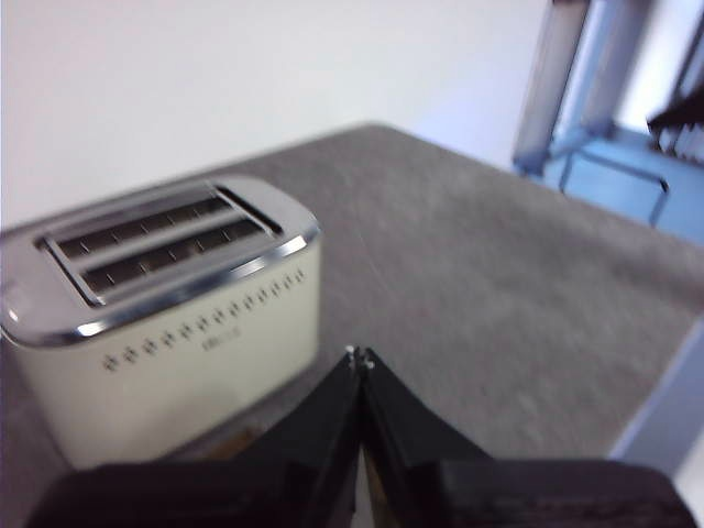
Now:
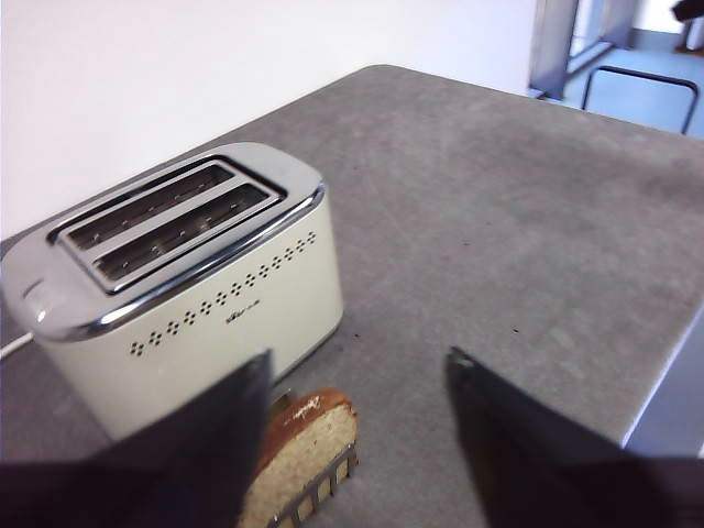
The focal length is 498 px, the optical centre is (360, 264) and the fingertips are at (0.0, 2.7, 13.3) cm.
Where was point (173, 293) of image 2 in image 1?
[156, 313]
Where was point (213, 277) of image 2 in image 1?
[199, 303]
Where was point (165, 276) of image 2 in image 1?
[151, 295]
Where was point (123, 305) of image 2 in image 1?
[104, 318]
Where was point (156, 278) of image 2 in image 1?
[142, 296]
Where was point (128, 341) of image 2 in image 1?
[103, 355]
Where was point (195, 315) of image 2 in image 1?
[175, 337]
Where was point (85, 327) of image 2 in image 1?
[62, 335]
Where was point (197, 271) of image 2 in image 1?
[184, 294]
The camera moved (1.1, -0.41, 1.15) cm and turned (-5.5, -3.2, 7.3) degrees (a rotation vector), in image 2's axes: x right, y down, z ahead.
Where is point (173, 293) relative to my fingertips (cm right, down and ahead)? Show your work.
Same point in image 1: (156, 313)
Lens distortion: small
Without the rotation = (156, 313) rotated by (5.5, 3.2, -7.3) degrees = (194, 288)
Shift in x = 194 - 173 = 21 px
Pixels from centre = 194 - 360 = -166 px
Depth = (focal length * move right - pixels from centre * move ahead) / shift = (498 * 1.1 - (-166) * 1.15) / 21 = (547.8 - (-190.9)) / 21 = 738.7 / 21 = 35.2 cm
Right of the camera = (x - centre x) * depth / focal length = (173 - 360) * 35.2 / 498 = -13.2 cm
Down from the camera = (y - centre y) * depth / focal length = (293 - 264) * 35.2 / 498 = 2.0 cm
Offset = (right, down, depth) - fingertips = (-13.2, 2.0, 35.2) - (0.0, 2.7, 13.3) = (-13.2, -0.7, 21.9) cm
Is that point where the fingertips would close? no
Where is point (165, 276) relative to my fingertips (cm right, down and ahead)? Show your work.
Same point in image 1: (151, 295)
Lens distortion: small
Without the rotation = (151, 295) rotated by (5.5, 3.2, -7.3) degrees = (186, 271)
Shift in x = 186 - 165 = 21 px
Pixels from centre = 186 - 360 = -174 px
Depth = (focal length * move right - pixels from centre * move ahead) / shift = (498 * 1.1 - (-174) * 1.15) / 21 = (547.8 - (-200.1)) / 21 = 747.9 / 21 = 35.6 cm
Right of the camera = (x - centre x) * depth / focal length = (165 - 360) * 35.6 / 498 = -13.9 cm
Down from the camera = (y - centre y) * depth / focal length = (276 - 264) * 35.6 / 498 = 0.9 cm
Offset = (right, down, depth) - fingertips = (-13.9, 0.9, 35.6) - (0.0, 2.7, 13.3) = (-13.9, -1.8, 22.3) cm
Is that point where the fingertips would close? no
